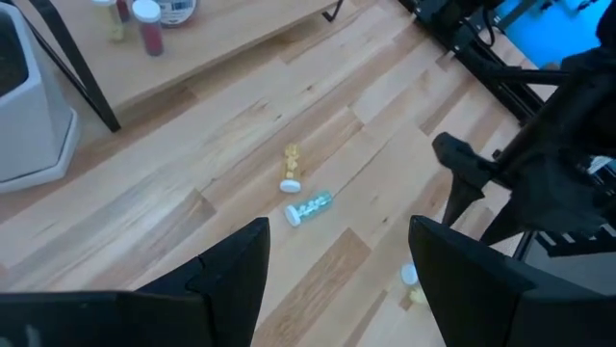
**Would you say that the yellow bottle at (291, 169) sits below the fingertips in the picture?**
no

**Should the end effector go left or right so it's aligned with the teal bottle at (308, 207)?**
left

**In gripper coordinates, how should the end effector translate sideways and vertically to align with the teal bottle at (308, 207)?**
left by 1.5 cm, down by 12.4 cm

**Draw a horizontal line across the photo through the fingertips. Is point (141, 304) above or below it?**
below

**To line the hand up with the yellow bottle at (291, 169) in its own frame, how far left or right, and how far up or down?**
left by 3.9 cm, down by 8.2 cm

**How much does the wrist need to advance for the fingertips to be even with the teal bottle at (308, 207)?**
27.8 cm

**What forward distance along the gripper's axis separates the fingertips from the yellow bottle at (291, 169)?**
31.0 cm

